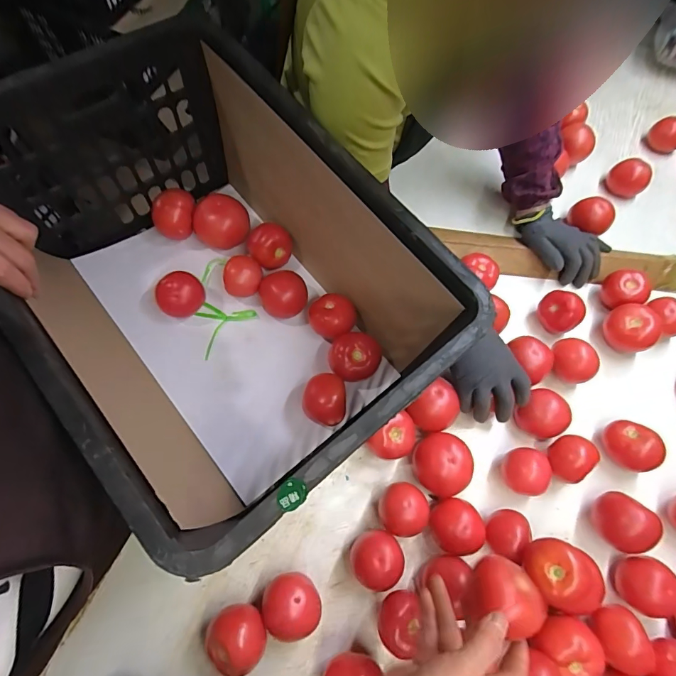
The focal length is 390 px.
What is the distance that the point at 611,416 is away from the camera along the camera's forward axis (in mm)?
580

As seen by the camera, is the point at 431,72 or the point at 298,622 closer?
the point at 298,622

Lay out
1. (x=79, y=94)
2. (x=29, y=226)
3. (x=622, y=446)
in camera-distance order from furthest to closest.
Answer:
(x=622, y=446) → (x=79, y=94) → (x=29, y=226)

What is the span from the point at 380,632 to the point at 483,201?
2.288 feet

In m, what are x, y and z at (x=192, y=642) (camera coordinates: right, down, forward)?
(-0.170, 0.358, 0.463)

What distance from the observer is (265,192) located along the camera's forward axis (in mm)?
593

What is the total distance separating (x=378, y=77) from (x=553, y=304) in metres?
0.42

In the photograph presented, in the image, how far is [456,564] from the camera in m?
0.47

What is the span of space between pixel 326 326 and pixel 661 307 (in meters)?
0.52

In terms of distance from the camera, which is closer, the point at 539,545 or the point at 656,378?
the point at 539,545

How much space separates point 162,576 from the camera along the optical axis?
491 mm

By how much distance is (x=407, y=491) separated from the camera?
493 mm

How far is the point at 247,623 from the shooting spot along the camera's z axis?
17.01 inches

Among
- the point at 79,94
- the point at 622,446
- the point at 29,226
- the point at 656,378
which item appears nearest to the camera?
the point at 29,226

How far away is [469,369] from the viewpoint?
50.8 cm

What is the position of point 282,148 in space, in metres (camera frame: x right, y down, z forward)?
(-0.067, -0.226, 0.472)

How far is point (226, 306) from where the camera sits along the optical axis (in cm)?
59.6

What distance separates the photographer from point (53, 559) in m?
0.23

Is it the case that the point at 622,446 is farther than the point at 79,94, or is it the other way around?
the point at 622,446

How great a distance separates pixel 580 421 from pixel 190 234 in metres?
0.65

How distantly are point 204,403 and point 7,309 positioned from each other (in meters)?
0.26

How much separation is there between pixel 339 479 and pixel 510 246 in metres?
0.47

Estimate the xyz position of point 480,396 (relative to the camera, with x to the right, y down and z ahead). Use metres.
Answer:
(0.188, 0.078, 0.522)
